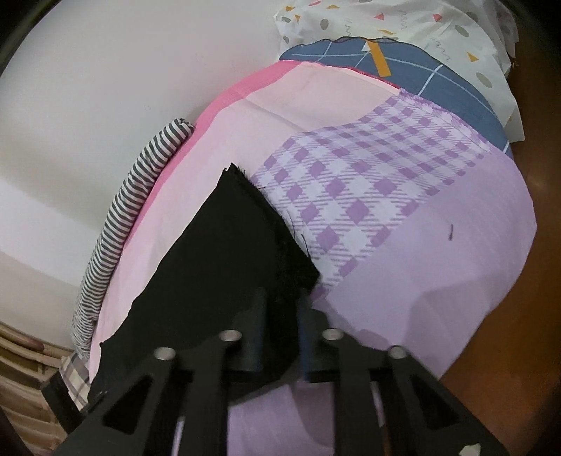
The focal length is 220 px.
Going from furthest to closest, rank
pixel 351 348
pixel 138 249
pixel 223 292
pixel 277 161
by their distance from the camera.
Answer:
pixel 138 249
pixel 277 161
pixel 223 292
pixel 351 348

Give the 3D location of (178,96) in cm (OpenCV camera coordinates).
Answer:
(-26.6, -36.3, 43.4)

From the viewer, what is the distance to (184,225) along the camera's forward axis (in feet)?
0.839

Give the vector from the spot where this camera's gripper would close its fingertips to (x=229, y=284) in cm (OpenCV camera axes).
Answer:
(-3.9, -0.1, 2.4)

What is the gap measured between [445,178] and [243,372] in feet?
0.526

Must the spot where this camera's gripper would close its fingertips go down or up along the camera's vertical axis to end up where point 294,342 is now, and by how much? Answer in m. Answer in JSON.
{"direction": "down", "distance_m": 0.023}

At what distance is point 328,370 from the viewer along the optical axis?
2.50 inches

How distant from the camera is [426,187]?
0.368 feet

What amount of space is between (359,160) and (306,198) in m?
0.050

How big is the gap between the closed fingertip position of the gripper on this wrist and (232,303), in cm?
3.9

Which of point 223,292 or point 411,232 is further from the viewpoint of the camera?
point 223,292

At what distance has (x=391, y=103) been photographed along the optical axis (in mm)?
191

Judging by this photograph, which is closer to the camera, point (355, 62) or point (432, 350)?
point (432, 350)

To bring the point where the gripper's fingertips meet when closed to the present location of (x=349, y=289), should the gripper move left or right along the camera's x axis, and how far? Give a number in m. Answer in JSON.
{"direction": "right", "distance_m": 0.037}

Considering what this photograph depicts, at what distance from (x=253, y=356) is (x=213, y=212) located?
0.528 ft

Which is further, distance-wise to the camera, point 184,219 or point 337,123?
point 184,219

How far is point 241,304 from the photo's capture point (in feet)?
0.458

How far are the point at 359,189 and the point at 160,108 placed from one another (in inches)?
22.13

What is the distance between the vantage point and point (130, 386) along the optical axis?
4.6 centimetres

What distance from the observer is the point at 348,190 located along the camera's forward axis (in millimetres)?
137

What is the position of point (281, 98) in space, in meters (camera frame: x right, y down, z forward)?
(0.000, -0.202, 0.274)

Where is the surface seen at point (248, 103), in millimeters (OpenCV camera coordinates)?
(-53, -213, 300)

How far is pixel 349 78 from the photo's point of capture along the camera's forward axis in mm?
241

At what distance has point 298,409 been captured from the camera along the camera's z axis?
0.313 ft

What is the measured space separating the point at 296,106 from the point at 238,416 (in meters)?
0.331

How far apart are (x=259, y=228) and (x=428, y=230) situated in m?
0.112

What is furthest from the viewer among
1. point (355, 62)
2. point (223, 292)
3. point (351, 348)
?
point (355, 62)
